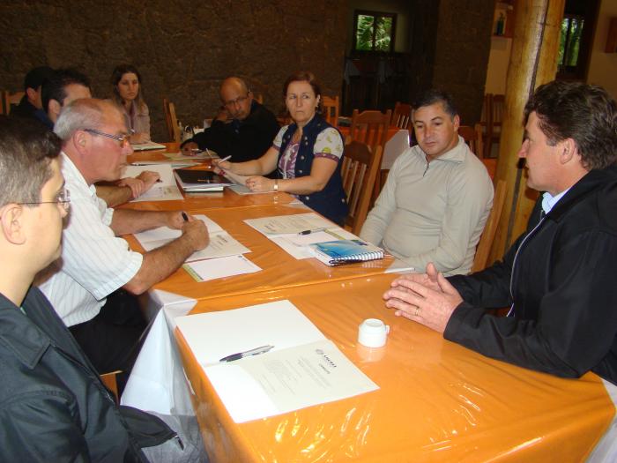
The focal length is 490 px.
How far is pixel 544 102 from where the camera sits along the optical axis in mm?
1147

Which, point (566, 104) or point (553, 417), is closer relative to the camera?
point (553, 417)

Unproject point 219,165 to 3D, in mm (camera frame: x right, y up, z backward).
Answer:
(-500, 373, -2740)

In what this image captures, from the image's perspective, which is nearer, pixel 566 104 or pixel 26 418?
pixel 26 418

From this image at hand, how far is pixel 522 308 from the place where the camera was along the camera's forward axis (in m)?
1.21

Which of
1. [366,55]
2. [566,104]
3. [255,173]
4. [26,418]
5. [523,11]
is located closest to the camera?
[26,418]

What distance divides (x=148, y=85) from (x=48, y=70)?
1684 mm

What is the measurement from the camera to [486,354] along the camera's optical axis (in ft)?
3.32

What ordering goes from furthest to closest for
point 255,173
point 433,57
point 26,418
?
point 433,57 → point 255,173 → point 26,418

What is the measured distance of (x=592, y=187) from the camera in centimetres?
105

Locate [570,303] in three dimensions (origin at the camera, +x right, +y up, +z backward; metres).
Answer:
(0.51, -0.14, -0.95)

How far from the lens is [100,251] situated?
1336mm

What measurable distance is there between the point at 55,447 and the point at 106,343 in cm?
94

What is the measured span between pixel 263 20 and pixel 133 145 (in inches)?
114

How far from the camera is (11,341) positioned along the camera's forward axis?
26.1 inches

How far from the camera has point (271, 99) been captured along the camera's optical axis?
6020mm

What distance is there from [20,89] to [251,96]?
2.92 meters

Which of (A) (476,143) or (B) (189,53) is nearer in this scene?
(A) (476,143)

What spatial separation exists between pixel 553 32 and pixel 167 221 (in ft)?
5.99

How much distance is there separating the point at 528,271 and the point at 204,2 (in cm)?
528

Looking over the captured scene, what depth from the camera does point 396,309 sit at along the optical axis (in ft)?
3.95

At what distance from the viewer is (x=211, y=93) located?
575 cm

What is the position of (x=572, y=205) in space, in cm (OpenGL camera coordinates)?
(57, 6, -104)
